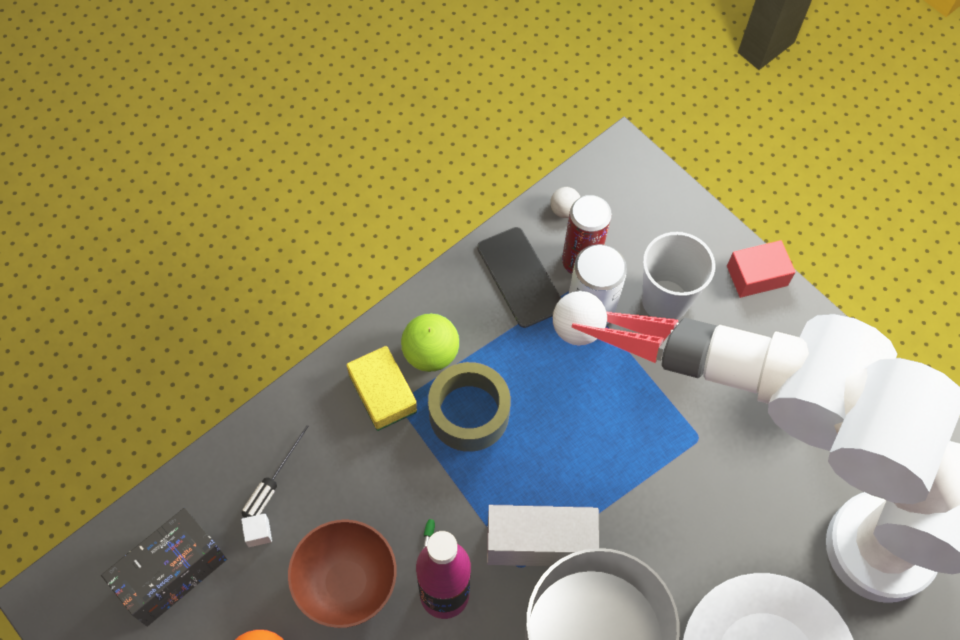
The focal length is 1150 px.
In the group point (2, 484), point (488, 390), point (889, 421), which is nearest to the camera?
point (889, 421)

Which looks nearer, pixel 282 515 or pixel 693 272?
pixel 282 515

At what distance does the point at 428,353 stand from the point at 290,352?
3.360ft

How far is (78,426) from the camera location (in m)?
2.339

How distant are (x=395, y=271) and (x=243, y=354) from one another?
0.372 m

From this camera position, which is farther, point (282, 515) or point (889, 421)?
point (282, 515)

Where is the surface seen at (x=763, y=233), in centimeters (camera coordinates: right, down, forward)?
(63.4, -19.3, 256.1)

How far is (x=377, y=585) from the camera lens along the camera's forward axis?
137.4 centimetres

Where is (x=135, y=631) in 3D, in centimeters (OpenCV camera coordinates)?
(-40.8, 36.9, 135.6)

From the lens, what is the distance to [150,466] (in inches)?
90.75

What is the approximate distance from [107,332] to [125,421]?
0.210 m

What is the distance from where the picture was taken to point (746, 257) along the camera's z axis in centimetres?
153.9

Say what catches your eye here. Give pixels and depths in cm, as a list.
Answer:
- ball (563, 201): 157.4 cm

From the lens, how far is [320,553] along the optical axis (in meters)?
1.385

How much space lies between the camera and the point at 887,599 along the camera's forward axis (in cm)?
136.7

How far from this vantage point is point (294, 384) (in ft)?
4.901

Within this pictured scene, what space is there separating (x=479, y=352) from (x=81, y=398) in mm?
1187

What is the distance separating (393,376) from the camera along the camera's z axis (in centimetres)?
146.1
